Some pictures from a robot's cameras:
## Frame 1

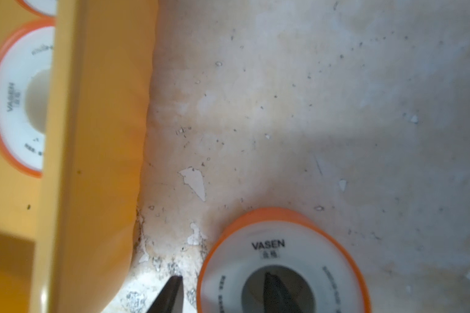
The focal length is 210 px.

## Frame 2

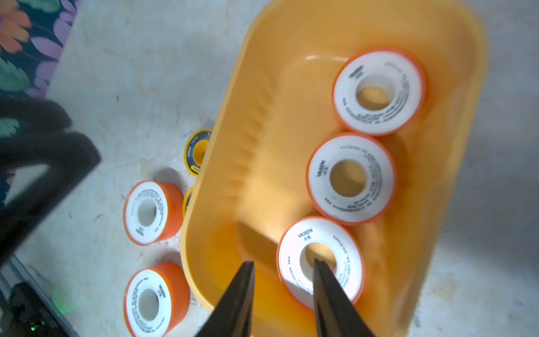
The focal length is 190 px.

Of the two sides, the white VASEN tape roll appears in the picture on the right.
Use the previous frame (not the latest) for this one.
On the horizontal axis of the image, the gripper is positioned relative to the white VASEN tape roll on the right.
